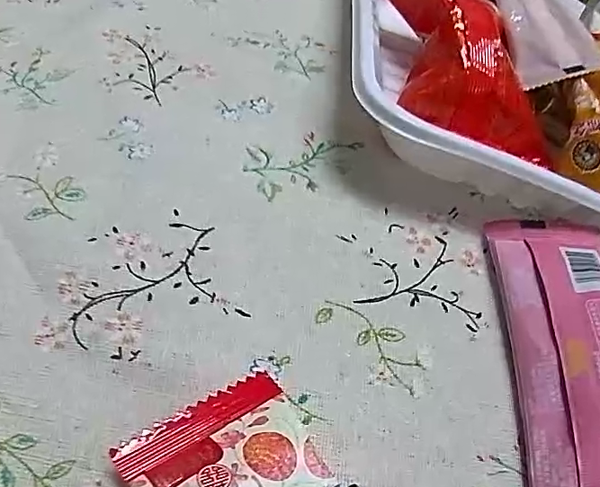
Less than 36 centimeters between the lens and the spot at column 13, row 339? yes
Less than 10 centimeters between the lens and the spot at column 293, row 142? no
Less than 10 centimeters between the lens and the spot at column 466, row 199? no
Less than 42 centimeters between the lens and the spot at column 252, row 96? yes
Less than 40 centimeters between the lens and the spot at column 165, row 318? yes
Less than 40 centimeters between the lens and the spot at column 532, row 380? yes
